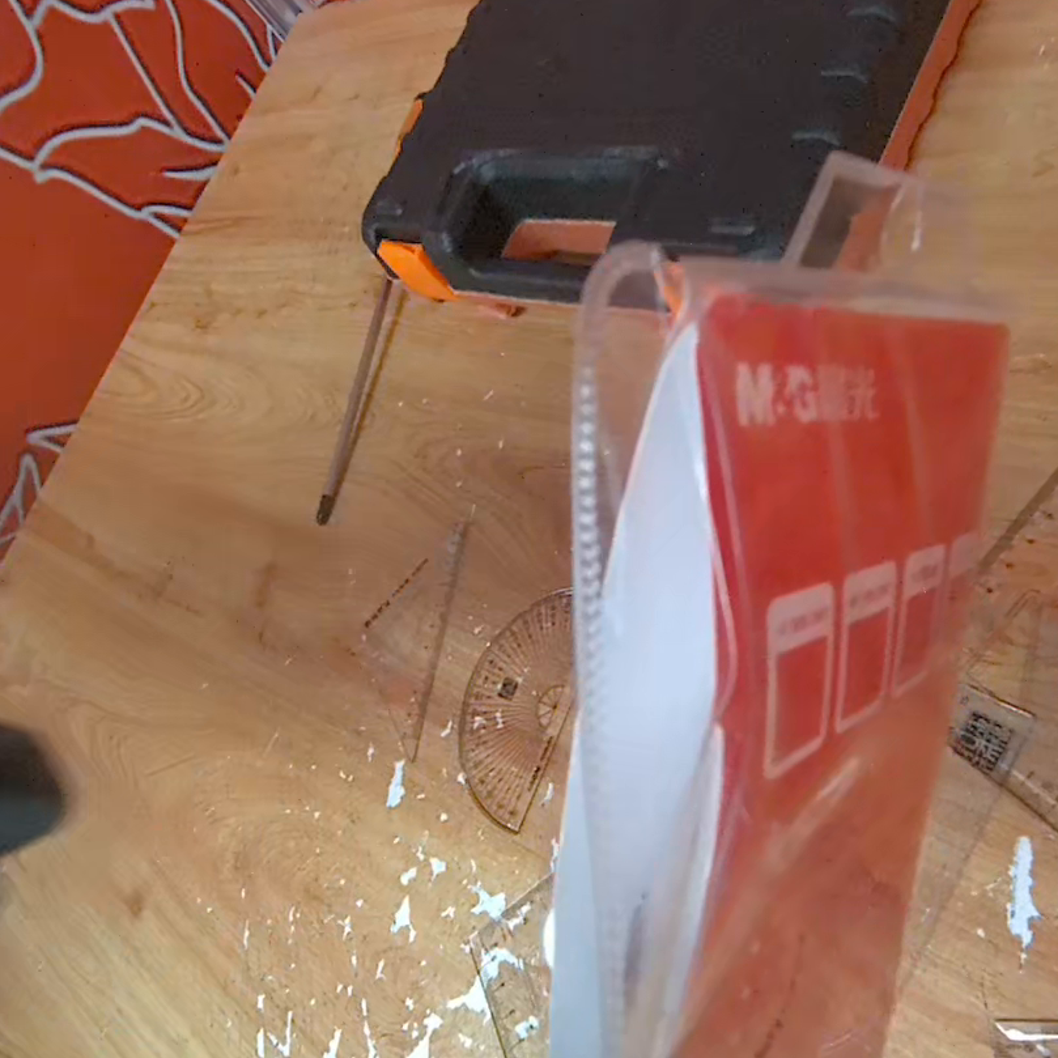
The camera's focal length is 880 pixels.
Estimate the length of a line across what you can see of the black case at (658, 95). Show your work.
Physical size ≈ 26.9 cm
Edges: (395, 158), (943, 27)
Size in the image = √((943 − 395)² + (158 − 27)²) = 563 px
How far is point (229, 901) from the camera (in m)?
0.42
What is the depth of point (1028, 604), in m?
0.28
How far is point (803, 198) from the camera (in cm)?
31.9
